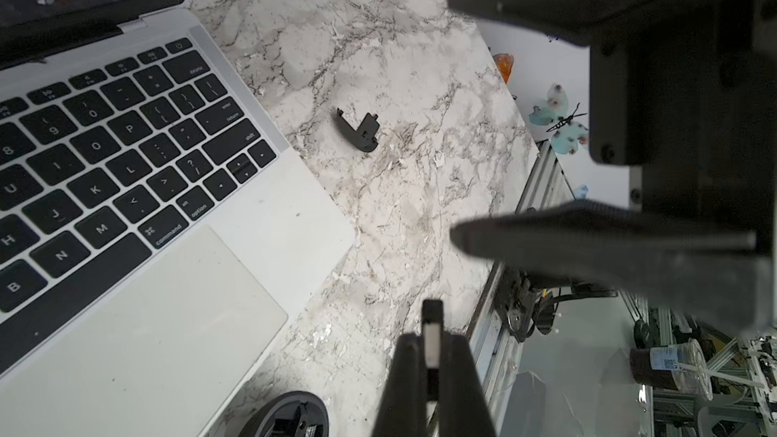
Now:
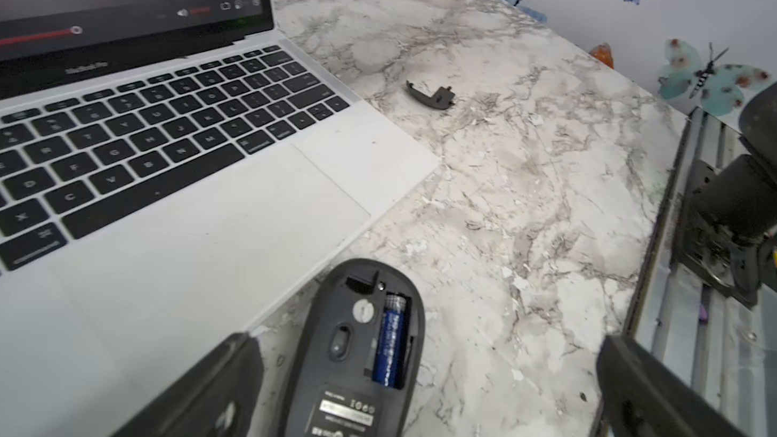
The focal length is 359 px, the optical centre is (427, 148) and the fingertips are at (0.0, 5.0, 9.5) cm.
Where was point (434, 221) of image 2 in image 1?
[339, 301]
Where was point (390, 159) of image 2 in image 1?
[312, 238]
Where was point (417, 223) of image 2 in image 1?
[325, 305]
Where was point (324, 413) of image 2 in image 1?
out of view
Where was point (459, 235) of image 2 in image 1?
[357, 313]
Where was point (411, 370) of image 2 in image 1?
out of view
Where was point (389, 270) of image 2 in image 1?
[308, 406]
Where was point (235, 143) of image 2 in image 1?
[137, 232]
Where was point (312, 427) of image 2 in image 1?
out of view
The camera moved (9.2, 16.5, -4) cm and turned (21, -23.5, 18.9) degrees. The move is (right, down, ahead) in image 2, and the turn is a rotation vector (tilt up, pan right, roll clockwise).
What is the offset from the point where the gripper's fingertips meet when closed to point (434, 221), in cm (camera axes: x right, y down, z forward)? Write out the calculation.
Match in image 1: (339, 301)
Lens distortion: small
Corrected for the turn = (339, 301) rotated by (-21, 23.5, -18.9) degrees = (582, 500)
Disparity in y = 500 - 221 = 279 px
Pixels from centre = 500 - 148 = 352 px
Depth = (focal length · move down - pixels from centre · move ahead) / disparity = (359 · 16.5 - 352 · (-4)) / 279 = (5923.5 - (-1408)) / 279 = 7331.5 / 279 = 26.3 cm
Right of the camera ≈ 0.5 cm
Down from the camera ≈ 5.1 cm
Offset = (right, down, depth) - fingertips = (0.5, 5.1, 26.3) - (0.0, 5.0, 9.5) = (0.5, 0.1, 16.8) cm
Would closing now pinch that exact spot? no
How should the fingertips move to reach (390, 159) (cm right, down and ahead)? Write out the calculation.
Match in image 1: (312, 238)
Lens distortion: small
Corrected for the turn = (312, 238) rotated by (-21, 23.5, -18.9) degrees = (520, 408)
Disparity in y = 408 - 159 = 249 px
Pixels from centre = 408 - 148 = 260 px
Depth = (focal length · move down - pixels from centre · move ahead) / disparity = (359 · 16.5 - 260 · (-4)) / 249 = (5923.5 - (-1040)) / 249 = 6963.5 / 249 = 28.0 cm
Right of the camera = (x - centre x) · depth / focal length = (390 - 427) · 28.0 / 359 = -2.9 cm
Down from the camera = (y - centre y) · depth / focal length = (159 - 148) · 28.0 / 359 = 0.9 cm
Offset = (right, down, depth) - fingertips = (-2.9, 0.9, 28.0) - (0.0, 5.0, 9.5) = (-2.9, -4.1, 18.5) cm
Would closing now pinch that exact spot? no
